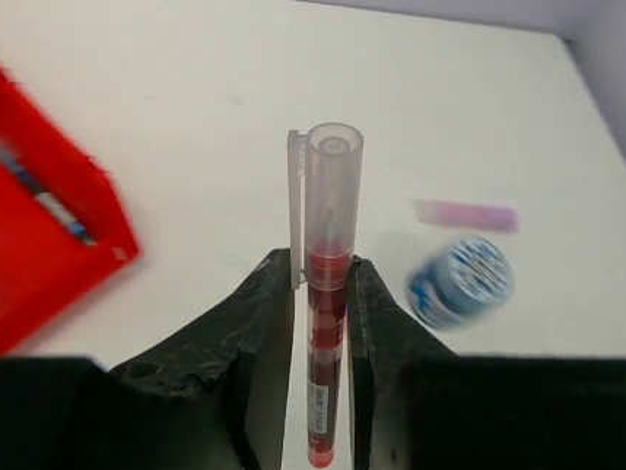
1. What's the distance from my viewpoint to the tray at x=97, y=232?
424 millimetres
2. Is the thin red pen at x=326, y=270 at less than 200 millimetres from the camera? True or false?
true
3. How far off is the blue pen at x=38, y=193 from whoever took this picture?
433 millimetres
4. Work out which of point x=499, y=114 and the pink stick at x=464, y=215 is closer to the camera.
the pink stick at x=464, y=215
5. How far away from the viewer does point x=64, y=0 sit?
527 millimetres
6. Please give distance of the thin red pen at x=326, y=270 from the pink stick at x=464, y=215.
471 millimetres
